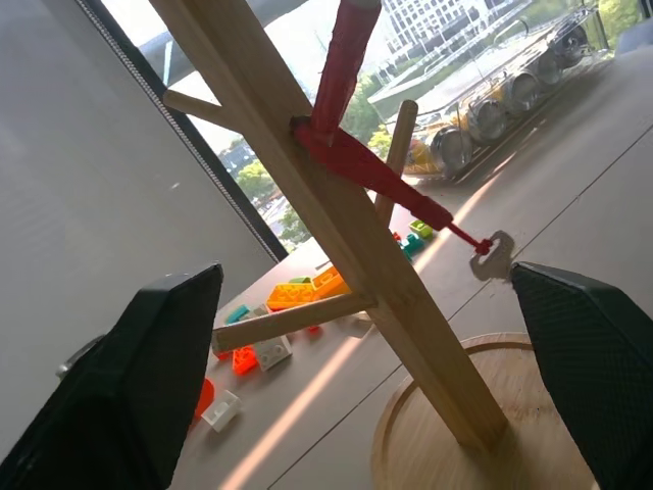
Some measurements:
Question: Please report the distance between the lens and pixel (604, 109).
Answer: roughly 0.444 m

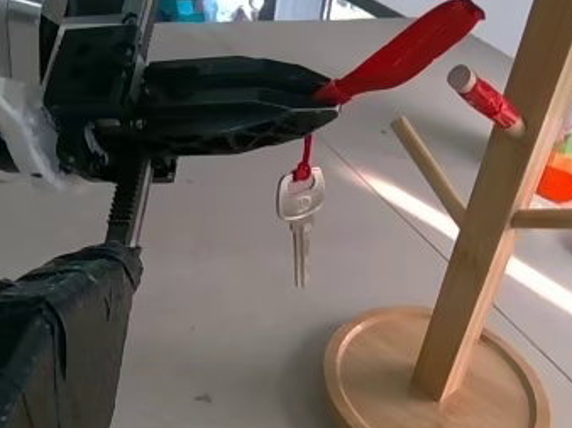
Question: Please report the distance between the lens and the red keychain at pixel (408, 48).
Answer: roughly 0.231 m

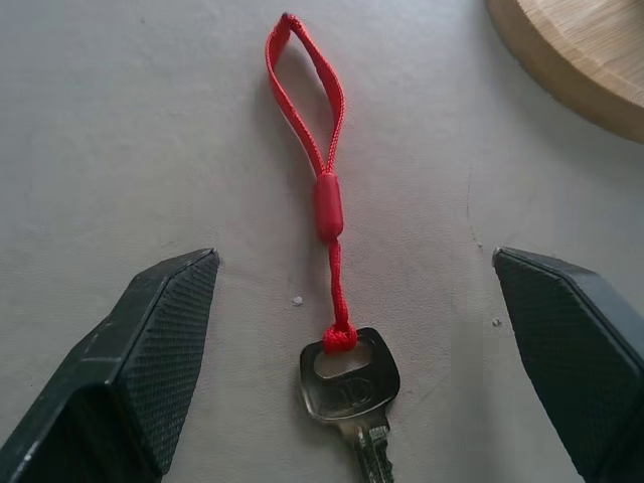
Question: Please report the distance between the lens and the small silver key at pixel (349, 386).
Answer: roughly 0.098 m

